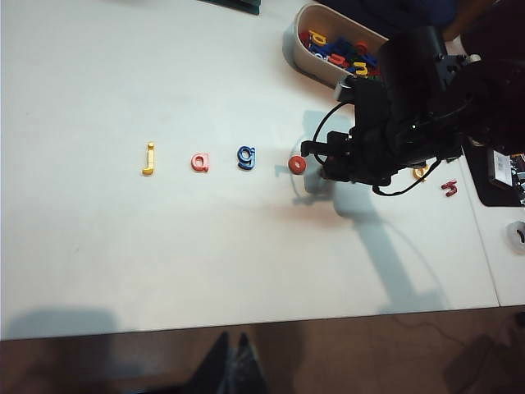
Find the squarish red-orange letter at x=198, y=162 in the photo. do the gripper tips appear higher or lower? Lower
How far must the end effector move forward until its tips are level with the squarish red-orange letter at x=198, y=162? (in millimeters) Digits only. 363
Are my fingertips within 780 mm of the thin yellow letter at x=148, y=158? Yes
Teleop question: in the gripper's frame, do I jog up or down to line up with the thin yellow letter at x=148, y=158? down
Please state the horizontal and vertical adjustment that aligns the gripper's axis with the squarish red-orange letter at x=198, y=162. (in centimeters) left 8.3, then down 10.8
